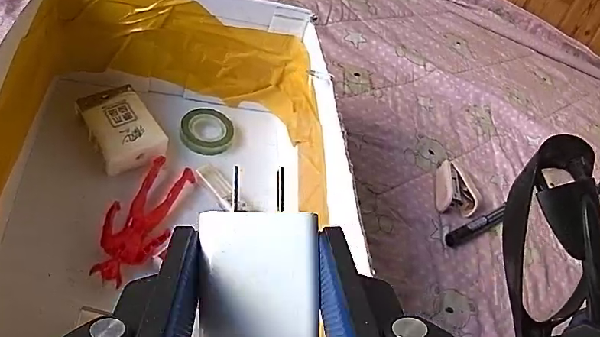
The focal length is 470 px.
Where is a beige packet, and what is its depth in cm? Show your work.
Pixel: (121, 133)
Endpoints: (93, 141), (152, 114)
Apparent size = √((152 − 93)² + (141 − 114)²) = 65 px
True size ≈ 5.5 cm
Depth = focal length × true size / apparent size = 470 × 5.5 / 65 = 39.8 cm
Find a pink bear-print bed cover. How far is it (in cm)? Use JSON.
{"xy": [526, 89], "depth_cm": 64.8}
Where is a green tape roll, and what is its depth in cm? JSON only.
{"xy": [209, 129], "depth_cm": 42.5}
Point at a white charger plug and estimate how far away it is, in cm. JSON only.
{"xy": [257, 295], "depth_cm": 11.1}
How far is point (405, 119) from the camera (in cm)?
51.8
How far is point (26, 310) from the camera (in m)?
0.274
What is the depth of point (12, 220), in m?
0.315
